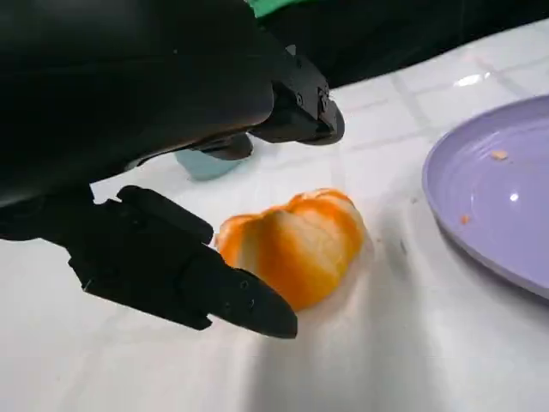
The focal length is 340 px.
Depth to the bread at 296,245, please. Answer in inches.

Looks like 7.3 in.

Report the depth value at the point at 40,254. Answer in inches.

It's 14.7 in away.

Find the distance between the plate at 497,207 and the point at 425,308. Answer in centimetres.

8.9 cm or so.

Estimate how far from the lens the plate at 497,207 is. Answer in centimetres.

I'd estimate 21.5 cm.

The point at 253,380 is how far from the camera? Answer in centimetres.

The depth is 18.2 cm.

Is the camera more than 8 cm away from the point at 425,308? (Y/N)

Y

